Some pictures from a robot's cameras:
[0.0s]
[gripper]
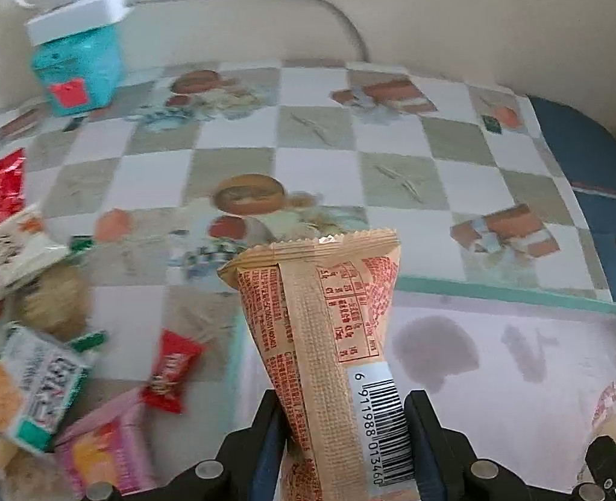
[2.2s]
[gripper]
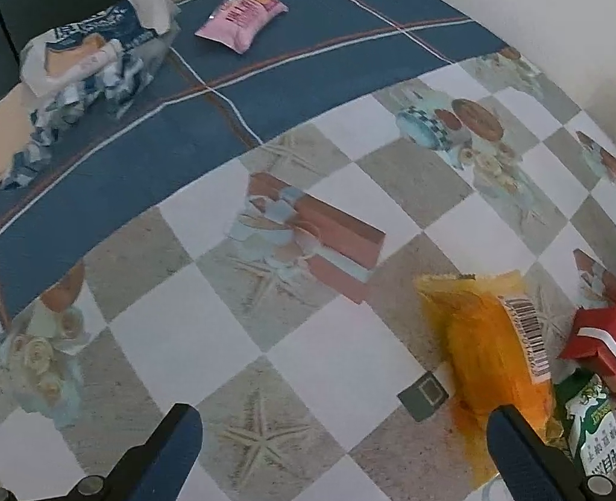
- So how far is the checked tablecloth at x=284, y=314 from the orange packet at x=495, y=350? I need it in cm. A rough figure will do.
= 11
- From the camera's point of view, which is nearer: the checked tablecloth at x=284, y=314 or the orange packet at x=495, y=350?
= orange packet
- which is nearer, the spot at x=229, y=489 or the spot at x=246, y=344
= spot at x=229, y=489
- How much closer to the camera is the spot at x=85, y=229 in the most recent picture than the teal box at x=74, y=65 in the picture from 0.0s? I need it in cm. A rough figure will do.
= 6
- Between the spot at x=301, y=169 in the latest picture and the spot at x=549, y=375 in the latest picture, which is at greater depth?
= spot at x=301, y=169 in the latest picture
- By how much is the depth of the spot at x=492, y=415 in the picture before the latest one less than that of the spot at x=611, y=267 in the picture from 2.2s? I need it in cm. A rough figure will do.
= 5
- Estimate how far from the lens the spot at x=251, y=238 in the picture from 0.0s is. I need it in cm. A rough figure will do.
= 25
